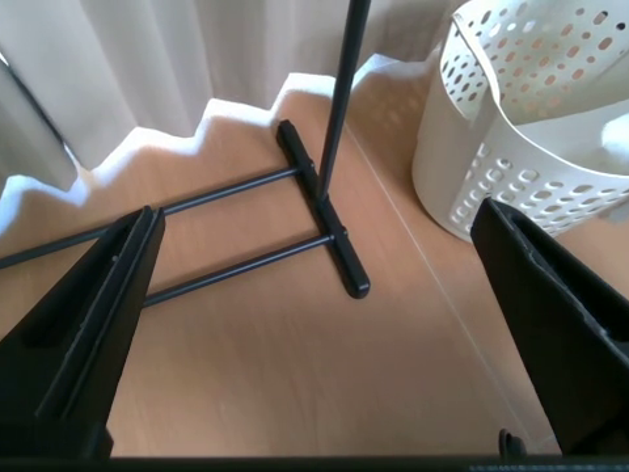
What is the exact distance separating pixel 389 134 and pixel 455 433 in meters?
0.604

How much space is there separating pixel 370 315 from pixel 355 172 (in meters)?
0.307

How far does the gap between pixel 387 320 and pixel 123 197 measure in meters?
0.563

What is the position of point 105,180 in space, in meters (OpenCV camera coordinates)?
(-0.429, -0.114, 0.846)

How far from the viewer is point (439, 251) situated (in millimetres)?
839

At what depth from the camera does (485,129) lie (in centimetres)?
57.7

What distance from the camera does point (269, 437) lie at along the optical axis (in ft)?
2.183

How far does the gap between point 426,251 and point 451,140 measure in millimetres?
248

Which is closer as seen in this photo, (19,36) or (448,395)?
(19,36)

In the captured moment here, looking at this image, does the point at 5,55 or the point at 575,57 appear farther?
the point at 575,57

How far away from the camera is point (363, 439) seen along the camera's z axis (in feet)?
2.214

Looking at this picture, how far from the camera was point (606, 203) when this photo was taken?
24.25 inches

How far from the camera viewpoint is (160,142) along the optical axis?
0.894 metres

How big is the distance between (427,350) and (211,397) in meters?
0.373

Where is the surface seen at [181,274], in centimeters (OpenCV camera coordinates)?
(-24.7, 7.1, 77.3)

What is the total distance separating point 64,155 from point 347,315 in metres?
0.592

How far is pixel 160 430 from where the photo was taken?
65.6 cm

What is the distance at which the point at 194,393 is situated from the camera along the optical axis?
684 millimetres

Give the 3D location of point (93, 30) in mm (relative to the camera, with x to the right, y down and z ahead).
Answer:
(-339, -314, 629)

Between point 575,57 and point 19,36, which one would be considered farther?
point 575,57

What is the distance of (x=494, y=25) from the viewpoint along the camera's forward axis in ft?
2.469
